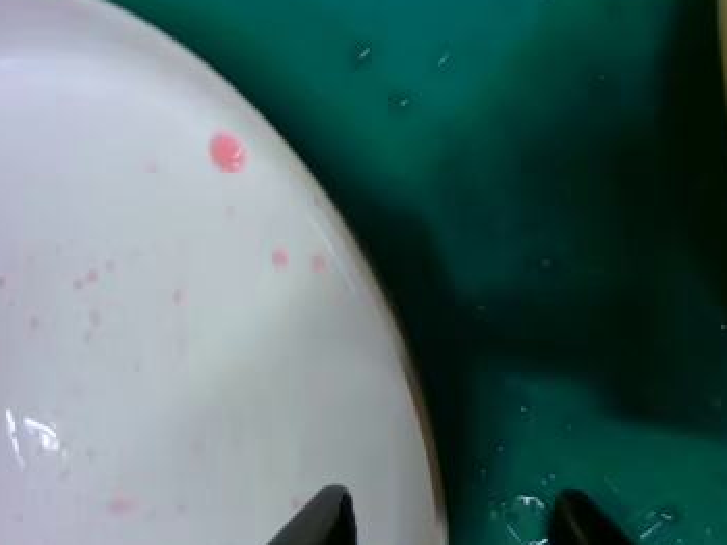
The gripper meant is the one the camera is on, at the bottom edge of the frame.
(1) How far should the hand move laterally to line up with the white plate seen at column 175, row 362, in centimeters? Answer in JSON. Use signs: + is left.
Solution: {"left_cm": 5.5}
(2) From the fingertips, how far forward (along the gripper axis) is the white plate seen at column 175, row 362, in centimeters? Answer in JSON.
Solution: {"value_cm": 4.3}
